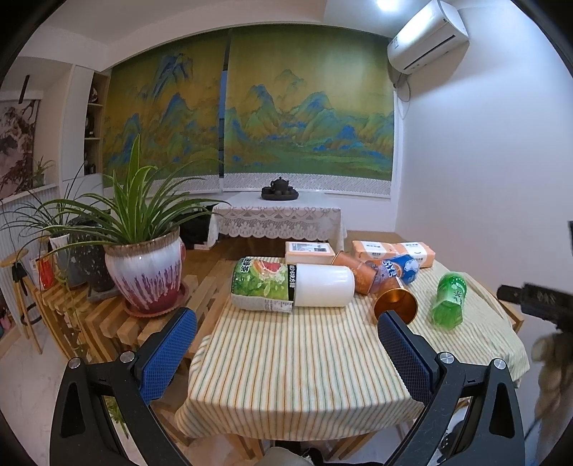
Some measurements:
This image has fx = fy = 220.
**Give me the depth of the striped tablecloth at (304, 358). [mm] Reply in plain English.**
It's 264 mm away.

**Give me the depth of the copper-coloured metal cup at (394, 299). [mm] Reply in plain English.**
It's 316 mm away.

**Give me the depth of the potted plant at (147, 272). [mm] Reply in plain English.**
It's 300 mm away.

